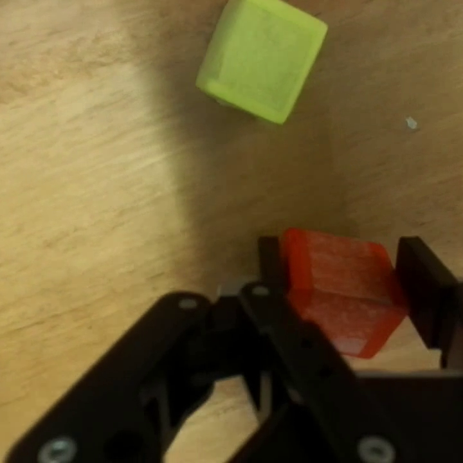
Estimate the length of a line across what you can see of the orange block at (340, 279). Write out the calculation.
Real size: about 4.8 cm
Opposite edges: (287, 230), (394, 330)
Size in the image = sqrt((394 - 287)^2 + (330 - 230)^2) = 146 px
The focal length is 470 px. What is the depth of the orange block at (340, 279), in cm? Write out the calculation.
Distance = focal length * real size / size in the image = 470 * 4.8 / 146 = 15.5 cm
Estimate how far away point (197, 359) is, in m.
0.11
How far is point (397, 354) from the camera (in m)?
0.20
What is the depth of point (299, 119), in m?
0.17
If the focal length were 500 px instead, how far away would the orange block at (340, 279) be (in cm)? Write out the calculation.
Distance = focal length * real size / size in the image = 500 * 4.8 / 146 = 16.4 cm
